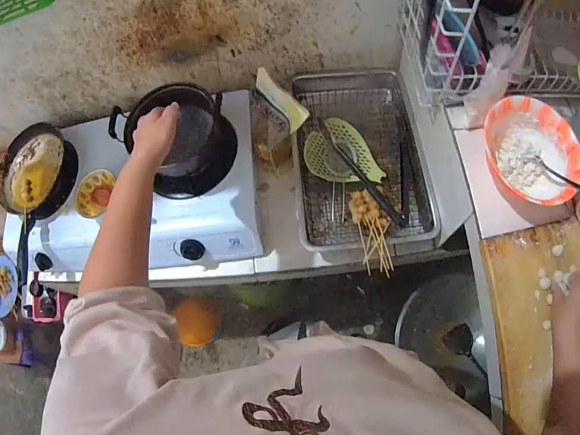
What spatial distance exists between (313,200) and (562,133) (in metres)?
0.51

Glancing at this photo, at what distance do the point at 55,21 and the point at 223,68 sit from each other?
1.344ft

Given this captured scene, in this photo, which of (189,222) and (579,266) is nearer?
(579,266)

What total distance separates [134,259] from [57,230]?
1.763 feet

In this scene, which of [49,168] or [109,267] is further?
[49,168]

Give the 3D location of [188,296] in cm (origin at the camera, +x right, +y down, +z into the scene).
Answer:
(-37.1, 29.5, 129.1)

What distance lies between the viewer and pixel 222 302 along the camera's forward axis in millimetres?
1307

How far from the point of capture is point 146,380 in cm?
21.1

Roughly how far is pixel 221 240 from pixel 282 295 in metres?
0.65

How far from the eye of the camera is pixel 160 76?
2.577 ft

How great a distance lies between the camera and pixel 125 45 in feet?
2.20

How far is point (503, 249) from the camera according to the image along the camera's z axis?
0.46 metres

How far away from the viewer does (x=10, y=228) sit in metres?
0.74

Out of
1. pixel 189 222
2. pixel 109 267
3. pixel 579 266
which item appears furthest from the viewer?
pixel 189 222

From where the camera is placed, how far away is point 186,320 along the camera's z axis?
4.263 feet

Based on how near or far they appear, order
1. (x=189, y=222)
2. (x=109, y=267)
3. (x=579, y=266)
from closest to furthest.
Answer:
(x=109, y=267) < (x=579, y=266) < (x=189, y=222)

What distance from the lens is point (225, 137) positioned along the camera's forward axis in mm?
759

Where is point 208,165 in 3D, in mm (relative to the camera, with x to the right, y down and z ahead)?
(-171, -107, 741)

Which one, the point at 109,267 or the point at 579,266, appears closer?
the point at 109,267

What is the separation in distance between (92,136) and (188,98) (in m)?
0.26

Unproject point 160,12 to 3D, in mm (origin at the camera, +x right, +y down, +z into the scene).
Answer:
(-258, -402, 605)

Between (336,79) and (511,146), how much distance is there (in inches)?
19.26

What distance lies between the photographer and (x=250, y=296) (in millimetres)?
1297
